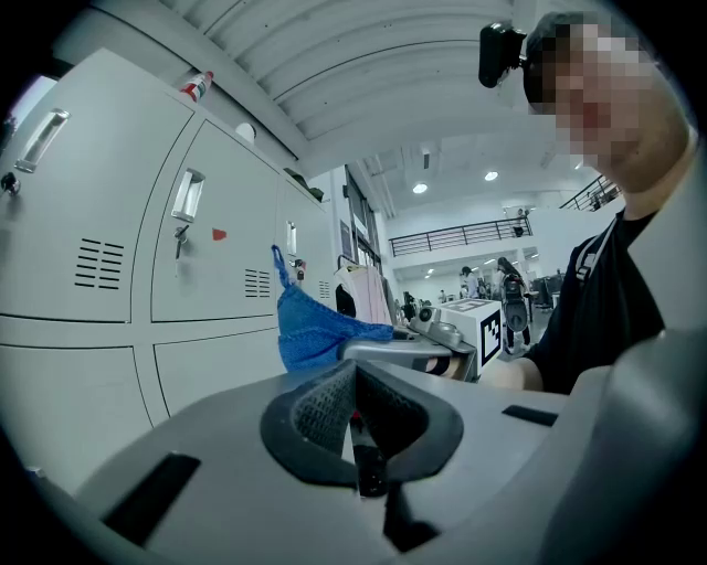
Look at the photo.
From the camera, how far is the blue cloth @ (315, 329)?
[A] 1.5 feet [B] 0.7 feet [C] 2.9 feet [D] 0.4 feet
D
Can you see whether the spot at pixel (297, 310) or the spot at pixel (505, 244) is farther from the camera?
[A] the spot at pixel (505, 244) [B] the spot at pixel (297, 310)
A
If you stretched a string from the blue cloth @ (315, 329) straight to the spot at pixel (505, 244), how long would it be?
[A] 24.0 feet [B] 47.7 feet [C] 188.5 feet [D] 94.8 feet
A
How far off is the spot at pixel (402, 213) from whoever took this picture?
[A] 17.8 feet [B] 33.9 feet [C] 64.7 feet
A
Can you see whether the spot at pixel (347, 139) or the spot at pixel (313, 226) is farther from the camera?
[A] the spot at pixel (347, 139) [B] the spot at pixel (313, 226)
A
